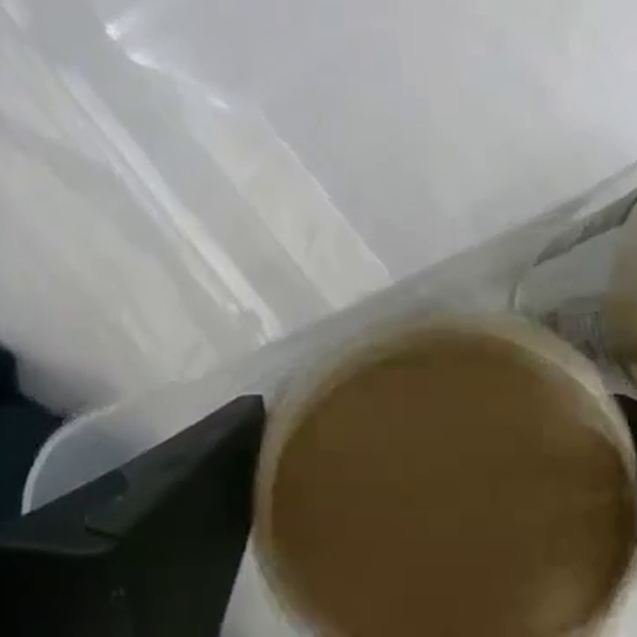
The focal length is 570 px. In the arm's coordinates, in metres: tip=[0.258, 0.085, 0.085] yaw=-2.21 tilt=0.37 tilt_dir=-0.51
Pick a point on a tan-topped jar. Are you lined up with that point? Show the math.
Tan-topped jar: at (448, 478)
Spot straight below the gripper: (439, 417)
Offset right in the picture ≈ 0.001 m
Offset up in the picture ≈ -0.006 m
Picture right, in the arm's axes = (cos(yaw), sin(yaw)) = (cos(-2.21), sin(-2.21)) = (-0.597, -0.803)
Picture up, in the arm's axes = (-sin(yaw), cos(yaw)) = (0.803, -0.597)
Move = offset right * picture right + offset up * picture up = 0.001 * (-0.597, -0.803) + (-0.006) * (0.803, -0.597) = (-0.005, 0.003) m
Target = tip + move = (0.258, 0.085) + (-0.005, 0.003) = (0.253, 0.088) m
Distance to move = sqrt((-0.005)^2 + 0.003^2) = 0.006 m
Lined up (within 0.02 m)? 0.006 < 0.02, so yes
